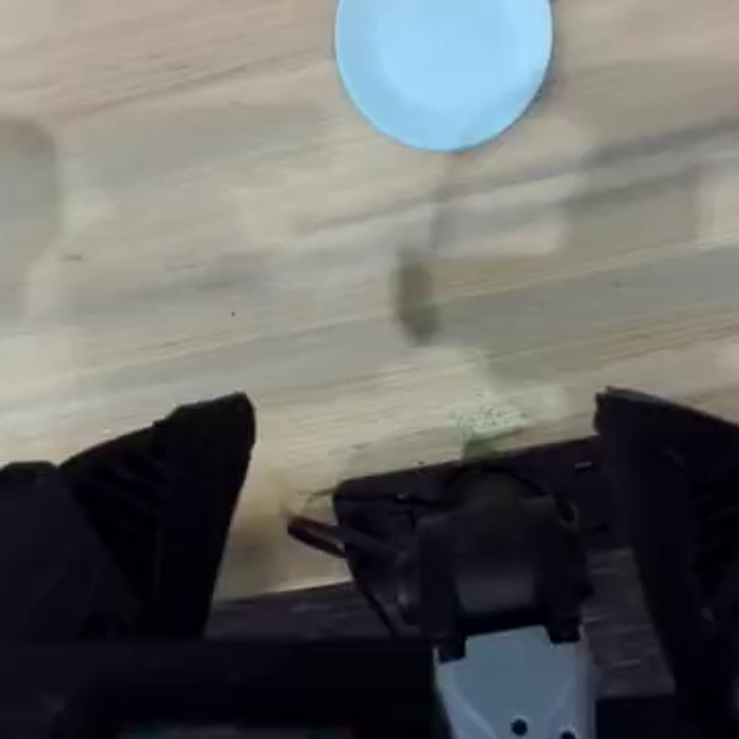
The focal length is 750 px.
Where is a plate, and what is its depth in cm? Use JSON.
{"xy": [444, 60], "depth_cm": 39.9}
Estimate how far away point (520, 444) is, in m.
0.455
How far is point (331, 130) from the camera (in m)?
0.418
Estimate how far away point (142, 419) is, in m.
0.468
